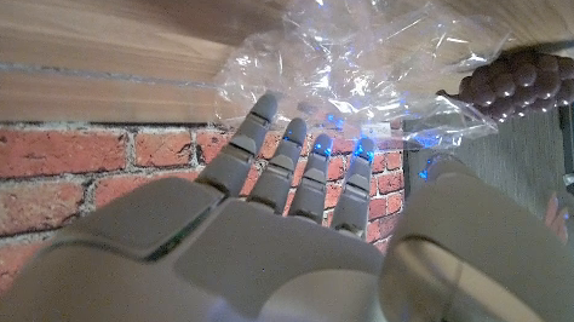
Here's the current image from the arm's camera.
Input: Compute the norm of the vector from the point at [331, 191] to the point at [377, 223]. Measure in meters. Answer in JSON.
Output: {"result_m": 0.235}
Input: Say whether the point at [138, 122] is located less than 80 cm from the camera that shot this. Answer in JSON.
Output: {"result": true}
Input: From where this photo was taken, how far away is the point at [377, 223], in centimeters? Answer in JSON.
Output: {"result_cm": 86.6}
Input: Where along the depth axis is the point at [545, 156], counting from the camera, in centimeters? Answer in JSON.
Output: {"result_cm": 130.9}
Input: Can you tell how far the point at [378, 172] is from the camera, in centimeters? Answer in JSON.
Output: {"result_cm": 87.7}
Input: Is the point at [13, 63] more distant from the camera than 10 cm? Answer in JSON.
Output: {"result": true}
